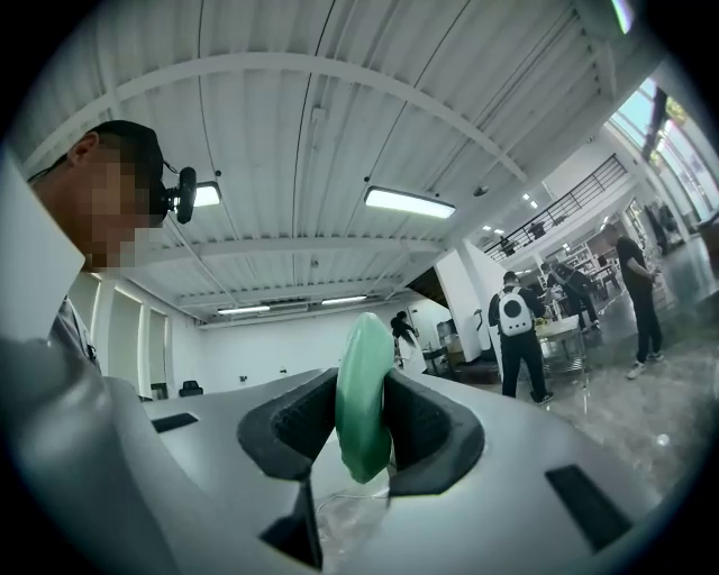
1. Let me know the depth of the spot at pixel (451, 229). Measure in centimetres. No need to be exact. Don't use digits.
Two hundred eighty-six centimetres.
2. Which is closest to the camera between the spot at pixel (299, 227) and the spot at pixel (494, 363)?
The spot at pixel (299, 227).
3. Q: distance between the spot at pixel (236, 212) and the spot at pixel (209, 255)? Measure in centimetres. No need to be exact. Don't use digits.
Sixty-nine centimetres.
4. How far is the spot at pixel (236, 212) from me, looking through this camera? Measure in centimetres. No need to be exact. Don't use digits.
One hundred fifty-one centimetres.
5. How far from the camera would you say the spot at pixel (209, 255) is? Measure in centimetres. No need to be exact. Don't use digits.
One hundred sixty-nine centimetres.
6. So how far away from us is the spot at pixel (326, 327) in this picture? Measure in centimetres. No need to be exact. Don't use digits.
Four hundred ninety-nine centimetres.
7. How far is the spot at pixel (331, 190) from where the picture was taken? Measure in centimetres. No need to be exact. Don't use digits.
One hundred sixty-two centimetres.
